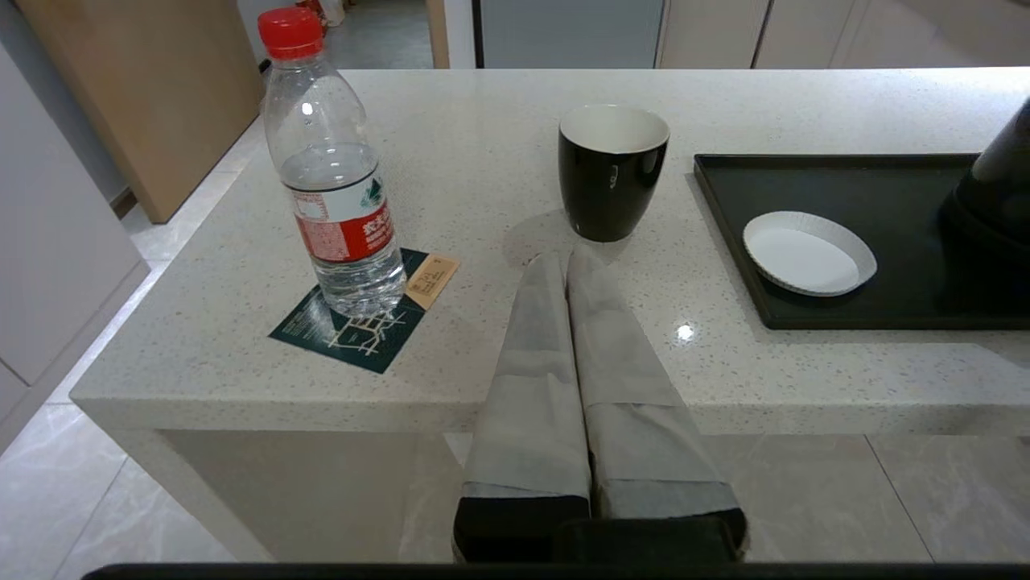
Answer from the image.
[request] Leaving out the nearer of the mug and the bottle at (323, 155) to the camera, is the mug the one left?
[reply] yes
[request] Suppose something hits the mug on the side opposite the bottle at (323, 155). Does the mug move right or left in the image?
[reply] left
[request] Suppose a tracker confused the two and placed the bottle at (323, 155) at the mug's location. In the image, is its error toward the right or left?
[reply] right
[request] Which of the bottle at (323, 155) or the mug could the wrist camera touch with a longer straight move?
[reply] the mug
